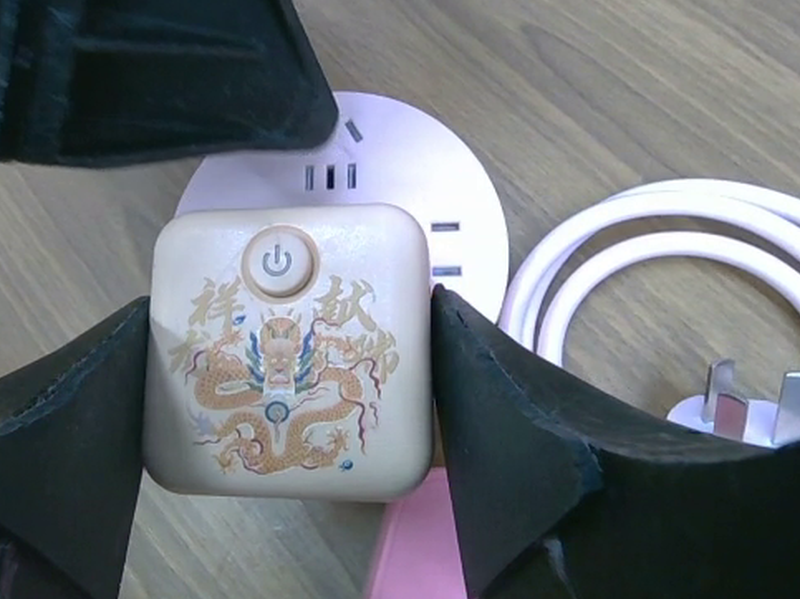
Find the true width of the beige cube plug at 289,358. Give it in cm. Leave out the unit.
5.5
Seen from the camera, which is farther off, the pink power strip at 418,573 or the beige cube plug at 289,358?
pink power strip
